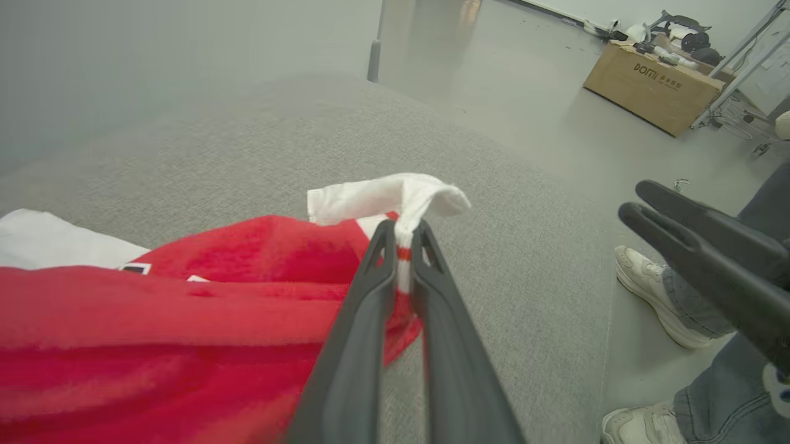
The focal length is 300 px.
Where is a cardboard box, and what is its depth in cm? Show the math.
Pixel: (654, 87)
Endpoints: (601, 55), (703, 112)
Size in the image = √((703 − 601)² + (112 − 55)²) = 117 px
Actual size ≈ 56.8 cm
Depth = focal length × actual size ÷ size in the image = 300 × 56.8 ÷ 117 = 145.6 cm
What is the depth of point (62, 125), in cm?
39.8
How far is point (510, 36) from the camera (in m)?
2.308
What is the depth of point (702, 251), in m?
0.111
